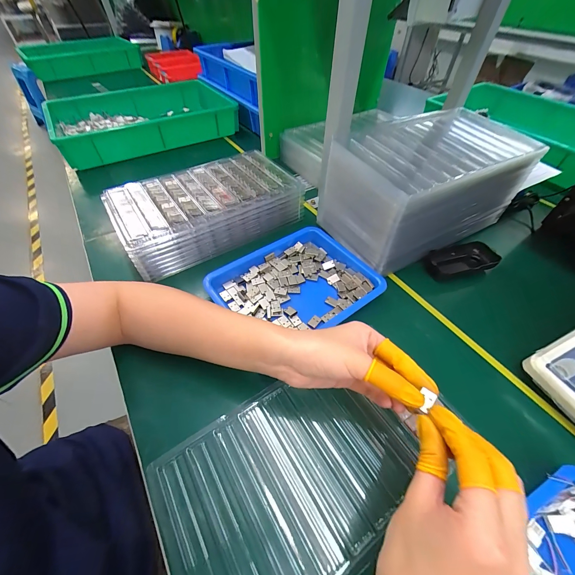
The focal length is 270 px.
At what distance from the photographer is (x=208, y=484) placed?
0.846 feet

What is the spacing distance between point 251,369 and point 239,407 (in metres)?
0.06

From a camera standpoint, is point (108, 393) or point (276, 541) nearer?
point (276, 541)

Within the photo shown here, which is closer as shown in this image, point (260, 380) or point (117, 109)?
point (260, 380)

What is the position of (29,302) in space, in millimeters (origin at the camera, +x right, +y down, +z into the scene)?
(-223, 13, 235)

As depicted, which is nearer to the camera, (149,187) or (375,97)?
(149,187)

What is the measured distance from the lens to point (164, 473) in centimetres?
25.9

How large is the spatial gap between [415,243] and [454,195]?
7.4 centimetres

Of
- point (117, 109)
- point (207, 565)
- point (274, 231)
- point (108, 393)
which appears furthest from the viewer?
point (108, 393)

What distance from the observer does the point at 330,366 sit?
0.23 meters

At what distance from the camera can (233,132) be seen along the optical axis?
0.79m

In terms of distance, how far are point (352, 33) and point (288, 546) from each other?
1.857 ft

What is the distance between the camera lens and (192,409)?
0.975ft

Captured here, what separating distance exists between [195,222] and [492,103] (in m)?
0.83

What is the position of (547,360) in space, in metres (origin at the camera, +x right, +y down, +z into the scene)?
(0.285, 0.079, 0.298)

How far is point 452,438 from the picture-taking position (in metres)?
0.18

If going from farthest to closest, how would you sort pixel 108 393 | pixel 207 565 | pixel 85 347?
1. pixel 108 393
2. pixel 85 347
3. pixel 207 565

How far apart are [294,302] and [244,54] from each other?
91.3 cm

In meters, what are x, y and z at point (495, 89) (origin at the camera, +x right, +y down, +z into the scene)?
(0.522, -0.497, 0.682)

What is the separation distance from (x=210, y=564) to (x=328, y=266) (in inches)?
13.99

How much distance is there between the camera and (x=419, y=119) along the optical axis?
0.42 meters

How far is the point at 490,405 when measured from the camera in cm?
33.4

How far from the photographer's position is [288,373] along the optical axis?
0.24 metres
